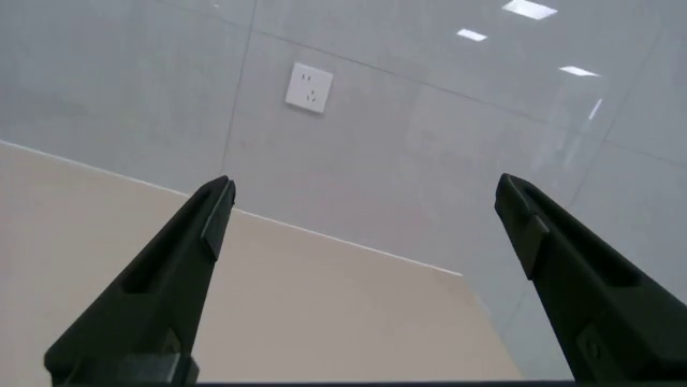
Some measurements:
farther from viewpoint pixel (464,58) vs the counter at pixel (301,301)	pixel (464,58)
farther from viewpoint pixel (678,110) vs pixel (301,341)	pixel (678,110)
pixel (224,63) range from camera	71.9 cm
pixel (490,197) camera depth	77.6 cm
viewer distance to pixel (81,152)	79.4 cm
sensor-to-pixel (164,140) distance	77.9 cm
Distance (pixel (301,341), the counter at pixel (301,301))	7.6 cm
